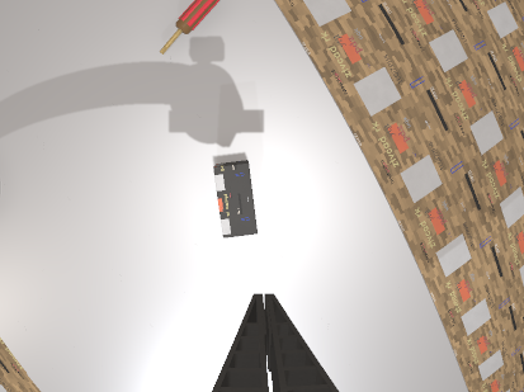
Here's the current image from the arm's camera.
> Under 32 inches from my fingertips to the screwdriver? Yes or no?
yes
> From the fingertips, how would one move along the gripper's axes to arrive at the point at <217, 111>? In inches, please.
left 1.8 inches, up 4.1 inches, forward 13.9 inches
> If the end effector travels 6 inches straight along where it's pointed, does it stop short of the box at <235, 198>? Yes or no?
yes
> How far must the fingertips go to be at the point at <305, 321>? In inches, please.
~16.4 inches
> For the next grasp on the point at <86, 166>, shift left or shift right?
left
